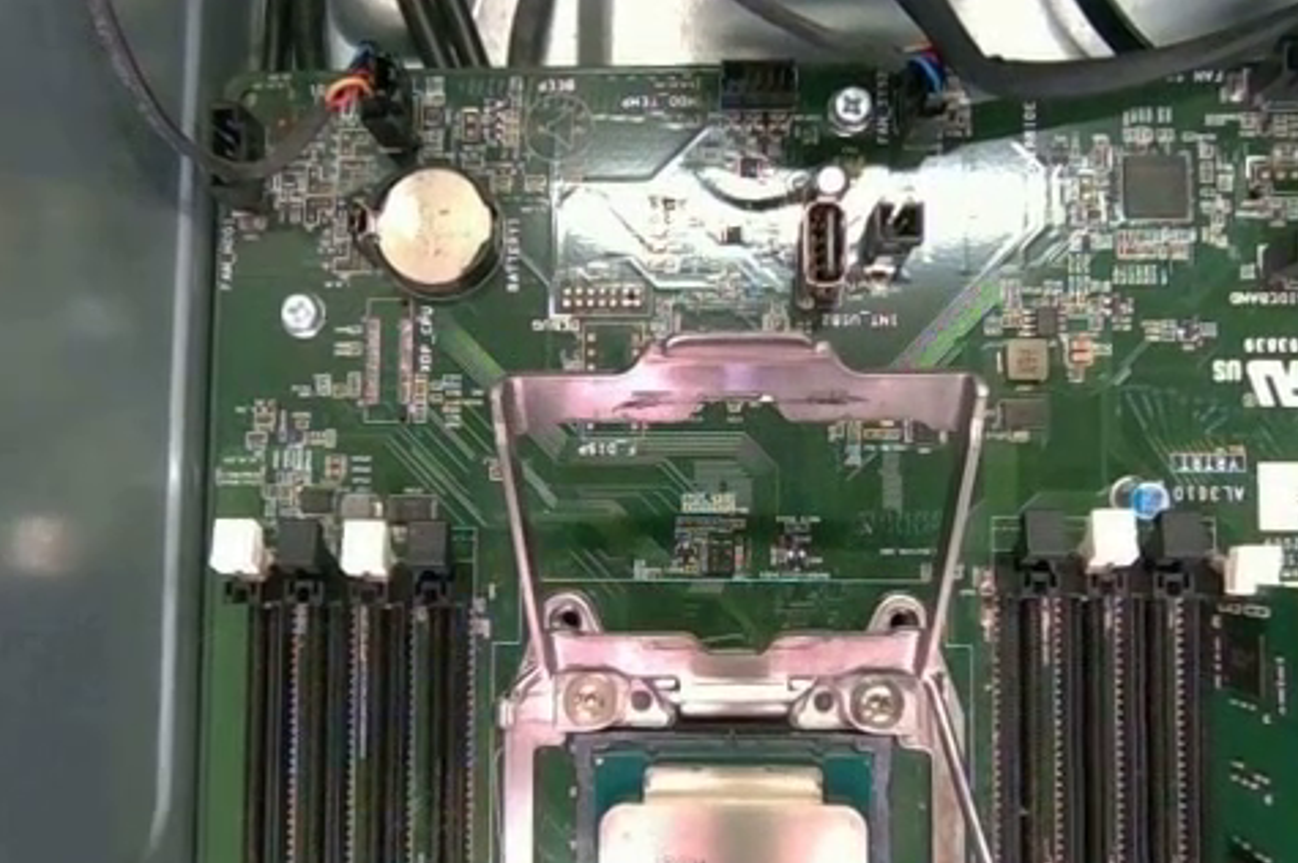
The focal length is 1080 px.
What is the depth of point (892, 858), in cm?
17.6
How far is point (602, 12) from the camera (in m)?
0.204
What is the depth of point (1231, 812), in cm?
16.5
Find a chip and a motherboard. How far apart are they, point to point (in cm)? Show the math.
Chip: at (1157, 176), depth ≈ 18.3 cm
Motherboard: at (744, 460), depth ≈ 18.3 cm
Offset in the image plane ≈ 8.6 cm
Depth offset = 18.3 − 18.3 = 0.0 cm
Straight-line distance = √(offset in the image plane² + depth offset²) = √(8.6² + 0.0²) = 8.6 cm
